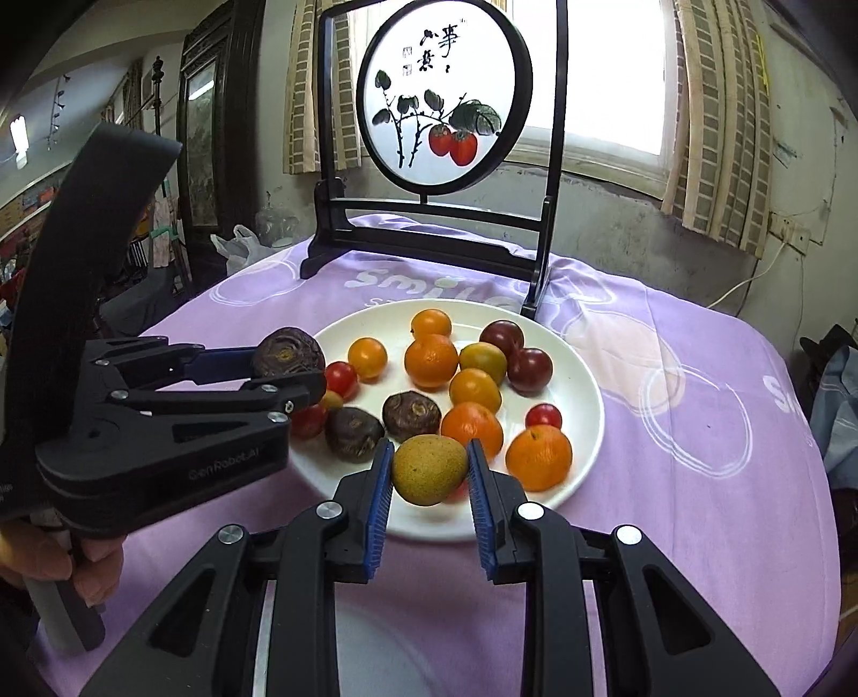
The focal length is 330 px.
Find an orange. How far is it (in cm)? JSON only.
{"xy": [540, 451], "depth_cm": 18.9}
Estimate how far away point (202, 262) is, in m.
1.418
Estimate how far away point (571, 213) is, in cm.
86.1
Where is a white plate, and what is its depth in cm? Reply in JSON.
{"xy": [573, 390], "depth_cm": 26.2}
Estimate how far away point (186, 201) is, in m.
1.261
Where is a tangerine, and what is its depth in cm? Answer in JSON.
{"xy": [433, 356], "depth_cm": 26.4}
